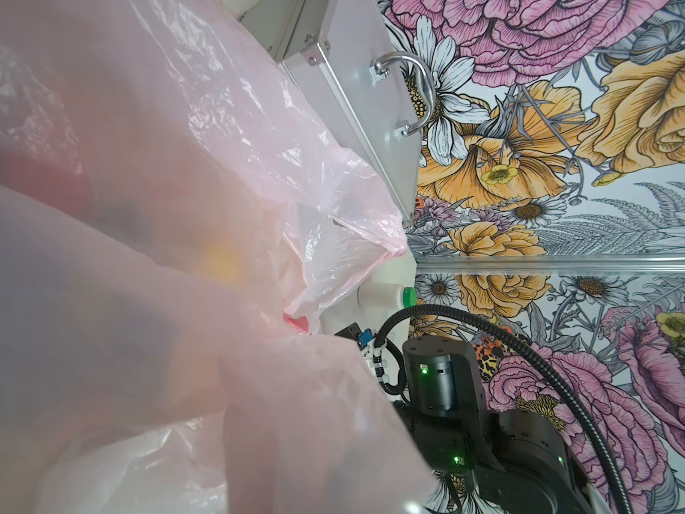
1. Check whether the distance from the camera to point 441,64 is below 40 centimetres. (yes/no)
no
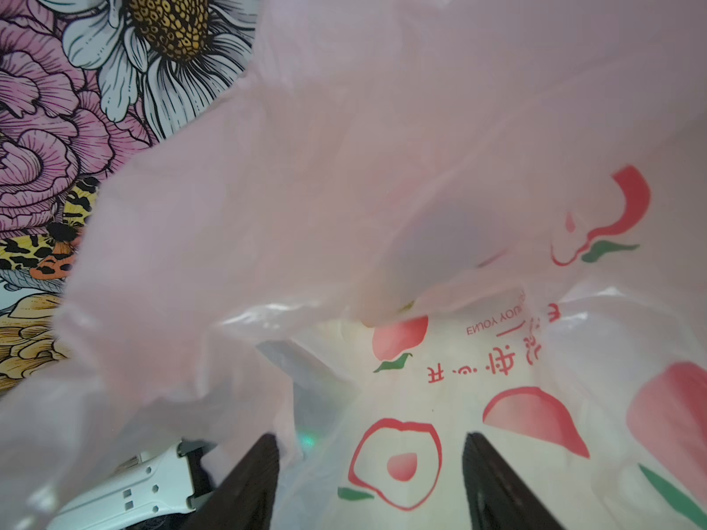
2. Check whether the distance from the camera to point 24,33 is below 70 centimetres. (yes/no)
yes
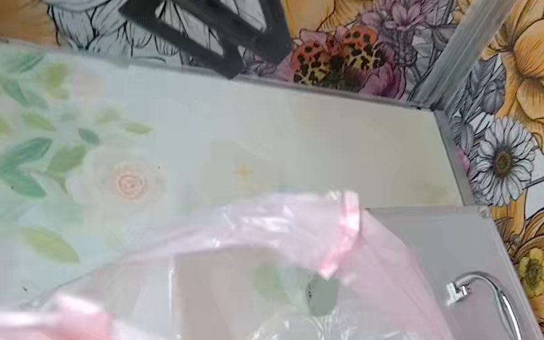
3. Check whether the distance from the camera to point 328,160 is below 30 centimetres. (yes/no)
no
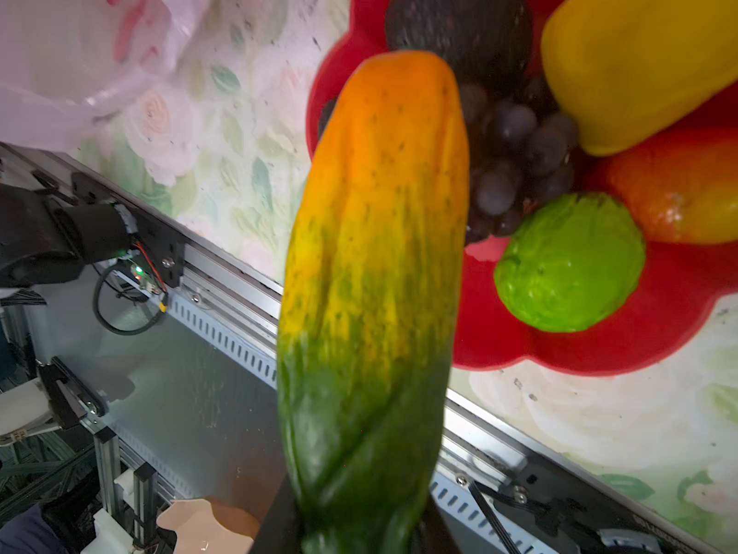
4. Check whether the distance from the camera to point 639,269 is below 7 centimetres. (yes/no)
no
